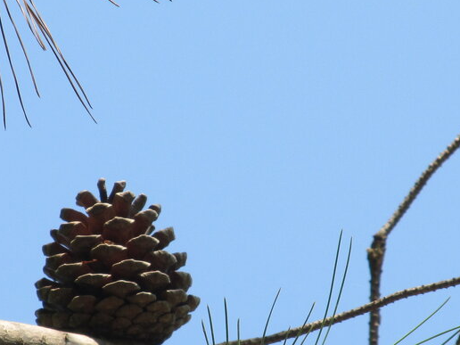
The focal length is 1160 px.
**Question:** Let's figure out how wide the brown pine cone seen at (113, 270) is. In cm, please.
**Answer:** 8.3 cm

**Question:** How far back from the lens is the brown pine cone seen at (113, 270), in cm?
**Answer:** 59.3 cm

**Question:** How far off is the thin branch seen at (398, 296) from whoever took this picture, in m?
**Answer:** 0.527 m

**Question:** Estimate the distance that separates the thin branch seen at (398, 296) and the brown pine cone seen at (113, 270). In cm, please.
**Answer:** 15.2 cm

